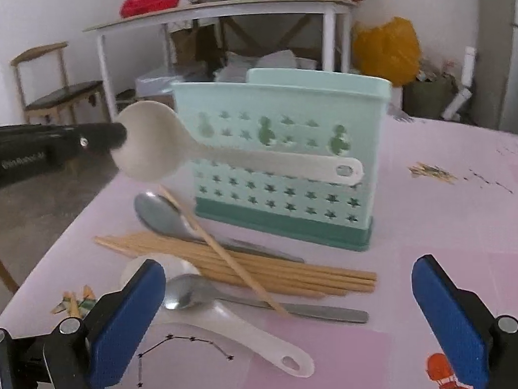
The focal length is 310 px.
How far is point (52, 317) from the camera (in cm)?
18.7
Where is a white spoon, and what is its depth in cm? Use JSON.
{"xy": [158, 146], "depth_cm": 20.3}
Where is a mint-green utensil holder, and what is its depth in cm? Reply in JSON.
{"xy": [285, 109], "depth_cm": 22.6}
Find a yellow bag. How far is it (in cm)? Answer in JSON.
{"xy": [387, 51], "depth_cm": 154.1}
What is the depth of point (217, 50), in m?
2.081
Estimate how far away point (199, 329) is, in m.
0.198
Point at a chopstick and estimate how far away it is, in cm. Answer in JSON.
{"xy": [188, 215], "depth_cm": 31.3}
